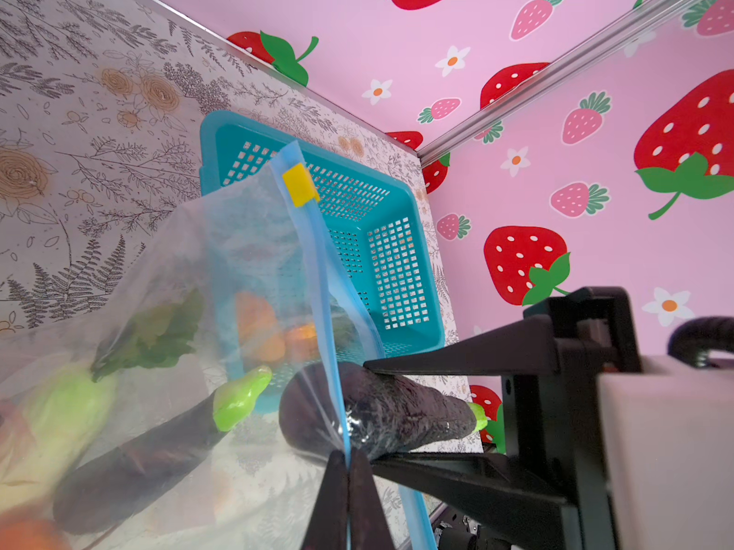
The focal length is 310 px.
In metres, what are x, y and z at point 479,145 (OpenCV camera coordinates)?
(0.277, -0.301, 0.812)

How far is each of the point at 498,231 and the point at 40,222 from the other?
791 mm

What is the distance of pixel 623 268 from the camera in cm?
62.3

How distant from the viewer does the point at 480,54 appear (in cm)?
63.0

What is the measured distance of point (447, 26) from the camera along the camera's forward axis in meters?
0.556

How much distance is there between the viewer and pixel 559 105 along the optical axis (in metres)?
0.702

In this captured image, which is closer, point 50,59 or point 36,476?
point 36,476

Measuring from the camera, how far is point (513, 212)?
0.753 metres

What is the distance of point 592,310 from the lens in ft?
0.426

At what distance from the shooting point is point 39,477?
0.189 m

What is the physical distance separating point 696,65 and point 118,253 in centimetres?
90.2

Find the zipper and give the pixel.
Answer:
(326, 305)

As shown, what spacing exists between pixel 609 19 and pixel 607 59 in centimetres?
6.1

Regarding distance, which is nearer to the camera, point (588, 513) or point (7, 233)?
point (588, 513)

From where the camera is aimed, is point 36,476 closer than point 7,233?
Yes

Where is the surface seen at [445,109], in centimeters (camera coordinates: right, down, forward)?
(17.7, -35.7, 75.3)

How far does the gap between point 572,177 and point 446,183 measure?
0.285 meters

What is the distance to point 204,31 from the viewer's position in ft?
1.416
